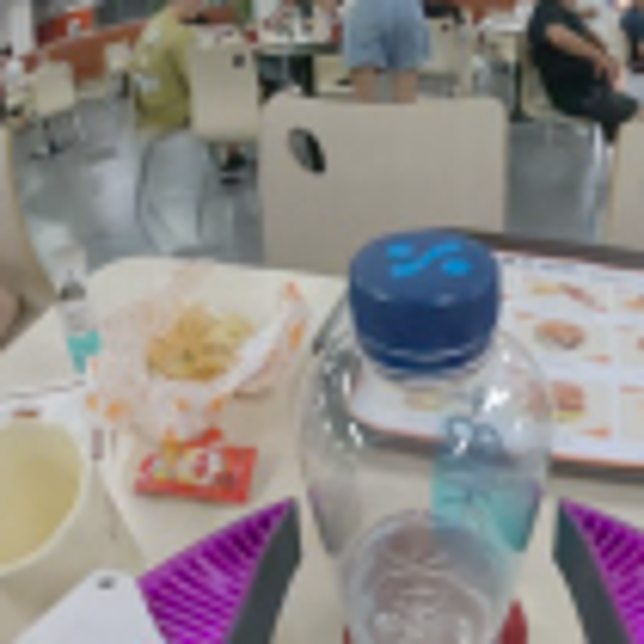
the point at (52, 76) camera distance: 422.5 cm.
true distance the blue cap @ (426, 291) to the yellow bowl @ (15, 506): 25.9 cm.
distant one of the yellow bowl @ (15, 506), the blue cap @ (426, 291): The yellow bowl.
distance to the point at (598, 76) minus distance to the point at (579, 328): 162.8 cm.
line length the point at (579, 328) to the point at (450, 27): 318.3 cm.
